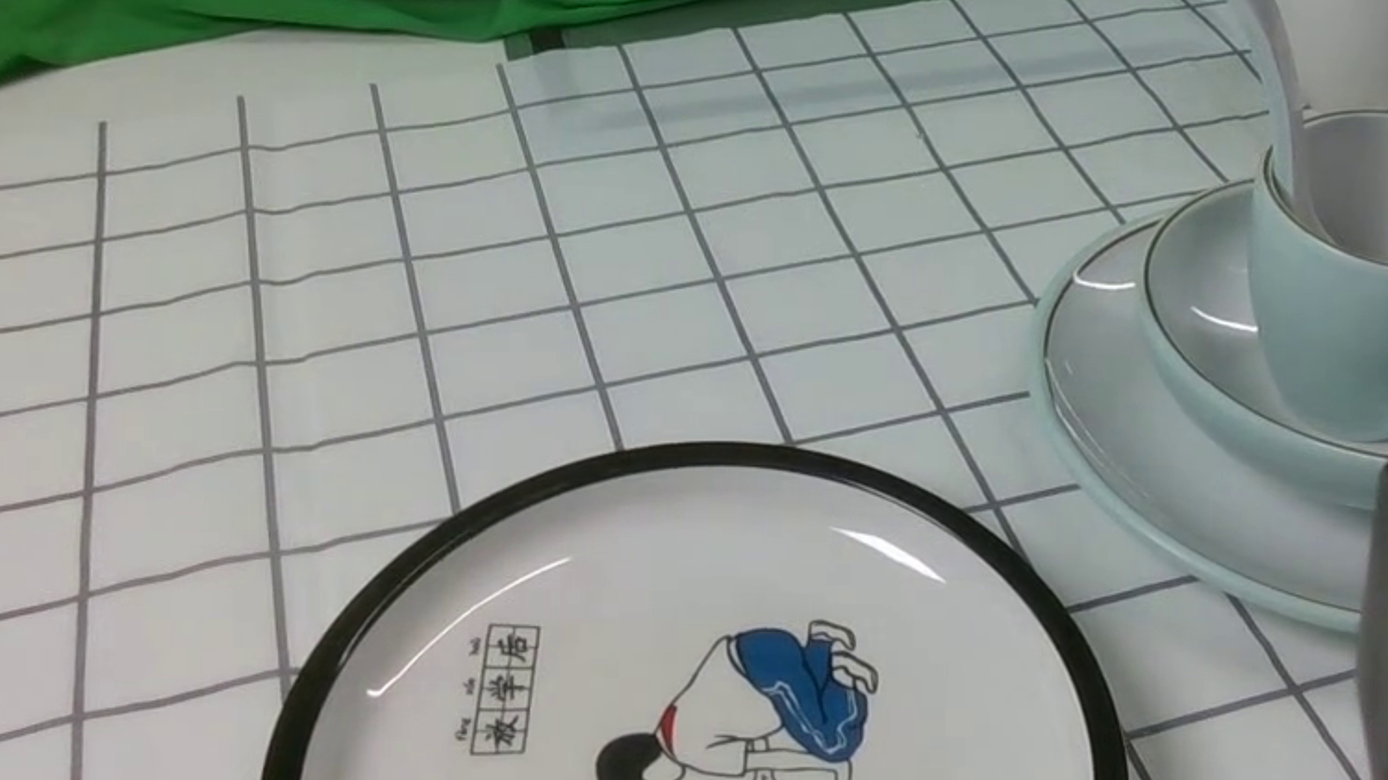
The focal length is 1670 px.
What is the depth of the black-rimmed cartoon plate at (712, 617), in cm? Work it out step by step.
Actual span ≈ 17.4 cm
Opposite edges: (338, 620), (1068, 620)
Apparent span = 1068 - 338 = 730 px
Distance from the camera = focal length * actual span / apparent span = 1670 * 17.4 / 730 = 39.8 cm
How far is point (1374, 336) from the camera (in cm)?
44.0
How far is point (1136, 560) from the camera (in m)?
0.45
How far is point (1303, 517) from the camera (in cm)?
45.1
